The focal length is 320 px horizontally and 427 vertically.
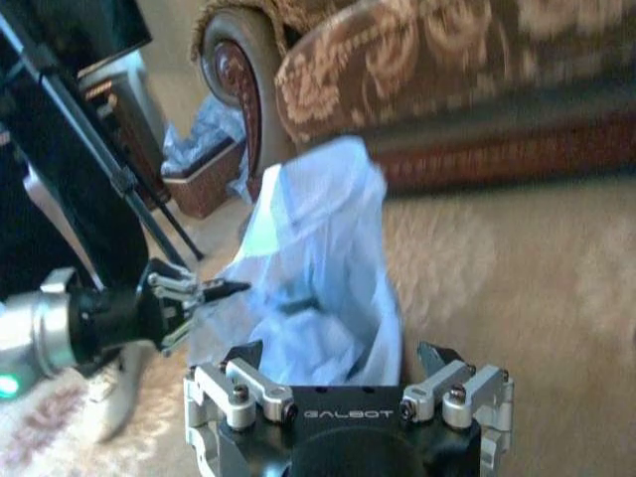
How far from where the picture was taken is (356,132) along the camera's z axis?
903 mm

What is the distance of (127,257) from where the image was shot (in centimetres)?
101.3

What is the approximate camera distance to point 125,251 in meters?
1.005

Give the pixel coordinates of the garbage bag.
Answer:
[318,258]

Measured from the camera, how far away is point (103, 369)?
33.22 inches

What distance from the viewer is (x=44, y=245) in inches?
31.89
